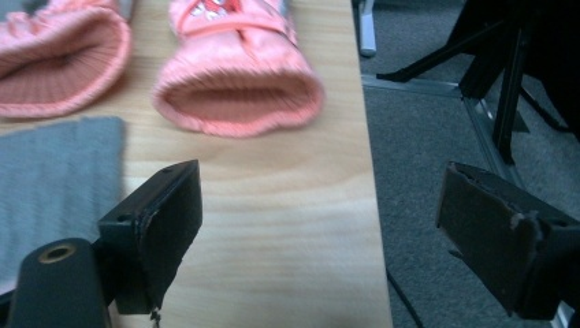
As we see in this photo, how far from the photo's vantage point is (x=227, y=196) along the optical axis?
0.167 metres

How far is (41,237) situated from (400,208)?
34.49 inches

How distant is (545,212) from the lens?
0.210ft

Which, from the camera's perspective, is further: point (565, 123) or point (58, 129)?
point (565, 123)

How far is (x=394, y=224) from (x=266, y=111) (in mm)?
769

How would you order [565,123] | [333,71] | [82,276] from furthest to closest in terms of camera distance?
[565,123]
[333,71]
[82,276]

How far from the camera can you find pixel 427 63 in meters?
1.134

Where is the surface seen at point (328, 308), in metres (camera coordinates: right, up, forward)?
(0.018, -0.066, 0.135)

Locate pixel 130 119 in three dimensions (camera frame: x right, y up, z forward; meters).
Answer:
(-0.106, 0.030, 0.198)

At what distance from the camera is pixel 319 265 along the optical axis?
14.6 centimetres

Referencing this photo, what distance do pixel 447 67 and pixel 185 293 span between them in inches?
58.89

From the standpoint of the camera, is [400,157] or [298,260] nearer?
[298,260]

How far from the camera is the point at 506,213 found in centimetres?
6.8

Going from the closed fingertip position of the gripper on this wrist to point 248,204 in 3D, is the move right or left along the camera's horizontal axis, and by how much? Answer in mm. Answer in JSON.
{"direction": "left", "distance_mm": 31}

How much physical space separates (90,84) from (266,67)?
0.123m

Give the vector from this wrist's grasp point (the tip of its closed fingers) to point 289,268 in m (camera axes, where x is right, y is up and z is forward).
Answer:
(-0.009, -0.043, 0.033)

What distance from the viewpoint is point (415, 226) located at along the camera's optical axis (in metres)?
0.851

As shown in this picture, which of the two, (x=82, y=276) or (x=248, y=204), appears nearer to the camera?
(x=82, y=276)

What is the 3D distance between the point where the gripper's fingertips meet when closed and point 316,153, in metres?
0.079

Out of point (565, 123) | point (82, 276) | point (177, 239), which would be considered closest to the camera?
point (82, 276)

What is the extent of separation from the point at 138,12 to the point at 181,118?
0.580ft

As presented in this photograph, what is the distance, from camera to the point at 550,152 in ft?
3.509

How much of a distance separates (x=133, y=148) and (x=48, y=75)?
0.068 meters

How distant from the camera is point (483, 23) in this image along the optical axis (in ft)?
3.500

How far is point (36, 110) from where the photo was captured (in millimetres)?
182

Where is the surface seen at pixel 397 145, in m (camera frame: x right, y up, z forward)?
(0.379, 0.067, 1.035)

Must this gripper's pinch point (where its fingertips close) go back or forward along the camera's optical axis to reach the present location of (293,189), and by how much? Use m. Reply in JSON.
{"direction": "forward", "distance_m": 0.060}
